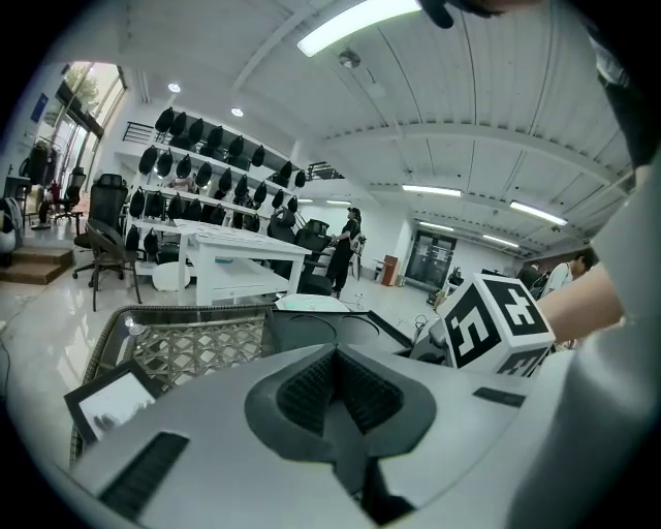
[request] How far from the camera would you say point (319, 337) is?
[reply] 0.24 metres
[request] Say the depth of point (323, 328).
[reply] 0.27 metres
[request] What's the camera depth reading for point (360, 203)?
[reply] 5.16 metres
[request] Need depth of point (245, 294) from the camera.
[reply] 0.67 metres
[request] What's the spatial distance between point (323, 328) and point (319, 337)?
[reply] 0.03 metres
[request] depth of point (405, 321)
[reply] 2.32 metres
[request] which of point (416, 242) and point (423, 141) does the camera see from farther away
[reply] point (416, 242)
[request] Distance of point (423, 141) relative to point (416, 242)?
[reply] 3.79 metres
